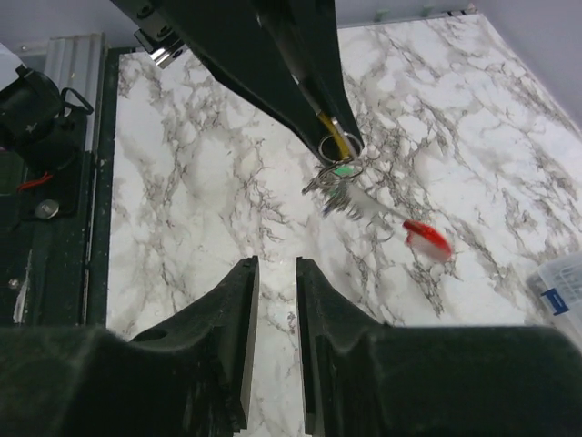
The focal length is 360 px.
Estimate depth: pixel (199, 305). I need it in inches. 4 inches
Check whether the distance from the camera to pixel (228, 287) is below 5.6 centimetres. no
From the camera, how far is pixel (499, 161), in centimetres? 52 centimetres
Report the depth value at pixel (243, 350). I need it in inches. 4 inches
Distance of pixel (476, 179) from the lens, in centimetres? 51 centimetres
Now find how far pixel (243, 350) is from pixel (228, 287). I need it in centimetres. 2 centimetres
